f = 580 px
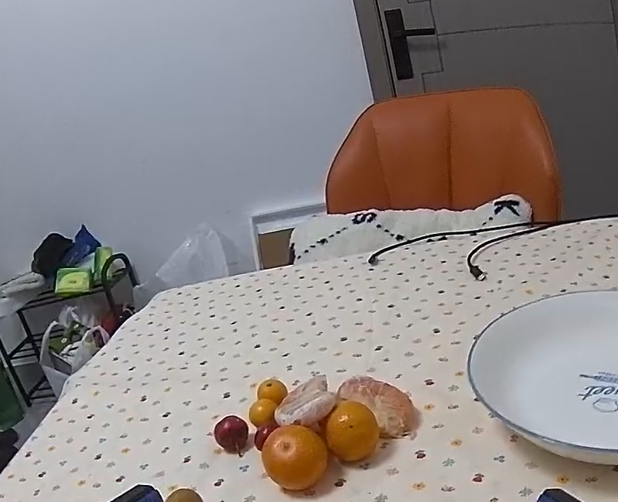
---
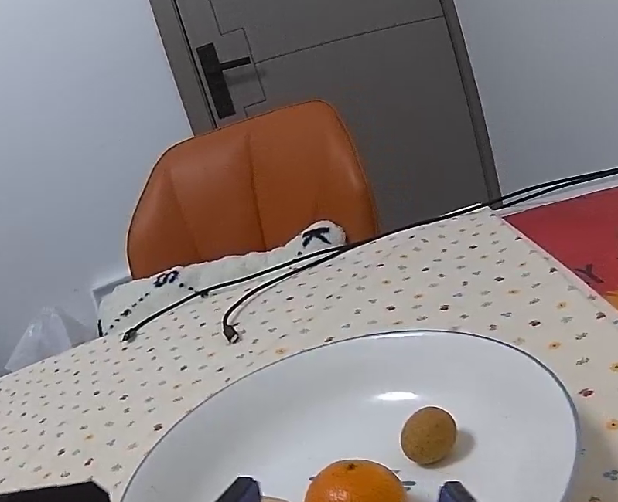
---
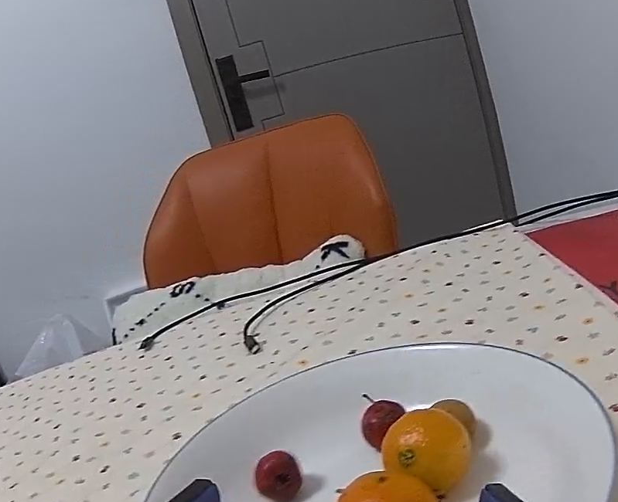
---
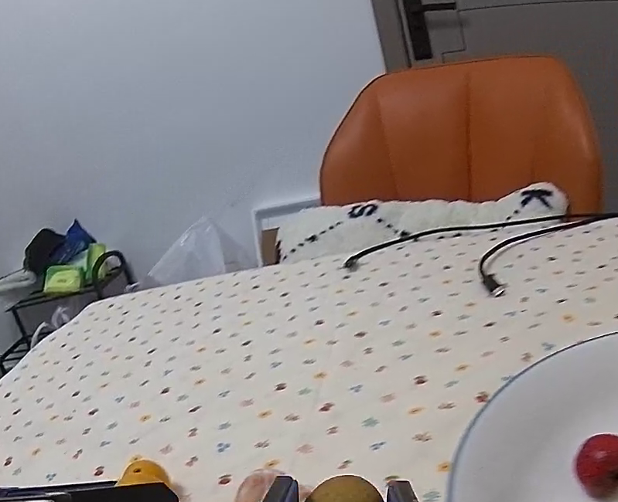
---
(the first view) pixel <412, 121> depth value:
116 cm
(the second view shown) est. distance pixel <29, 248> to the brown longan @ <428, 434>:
184 cm
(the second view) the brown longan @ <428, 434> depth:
25 cm
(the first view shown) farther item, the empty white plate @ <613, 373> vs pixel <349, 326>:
pixel <349, 326>
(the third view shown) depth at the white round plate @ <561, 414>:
23 cm
